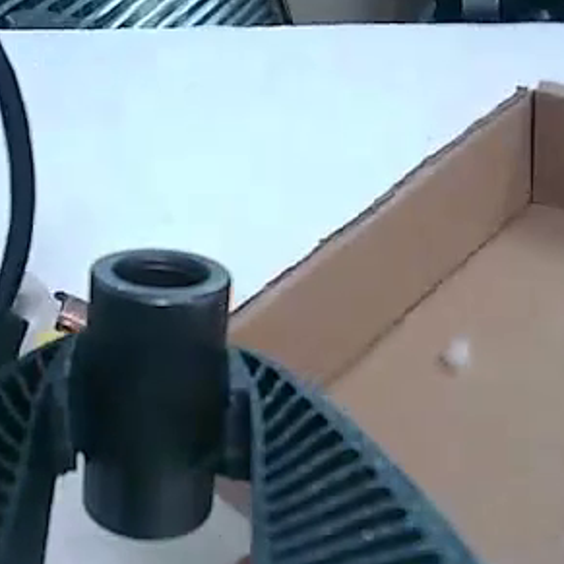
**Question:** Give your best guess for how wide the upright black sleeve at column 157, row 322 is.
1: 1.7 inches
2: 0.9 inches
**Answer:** 2

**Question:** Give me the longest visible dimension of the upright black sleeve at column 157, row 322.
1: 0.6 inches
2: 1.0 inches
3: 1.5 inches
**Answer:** 3

